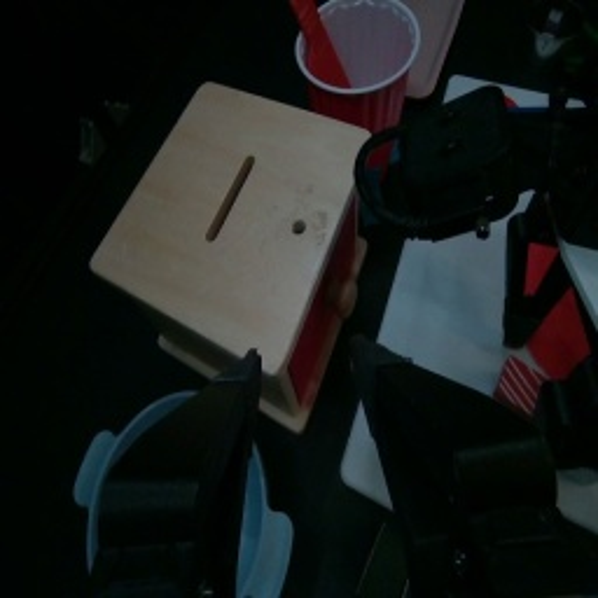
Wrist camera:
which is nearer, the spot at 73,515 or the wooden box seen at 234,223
the wooden box seen at 234,223
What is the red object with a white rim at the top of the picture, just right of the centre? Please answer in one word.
Cup
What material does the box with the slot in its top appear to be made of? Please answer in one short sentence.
The box appears to be made of wood.
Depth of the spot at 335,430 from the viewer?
29.9 centimetres
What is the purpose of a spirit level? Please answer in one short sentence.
A spirit level is used to check whether a surface is horizontal or vertical.
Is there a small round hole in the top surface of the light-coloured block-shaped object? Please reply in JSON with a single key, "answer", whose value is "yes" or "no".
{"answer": "yes"}
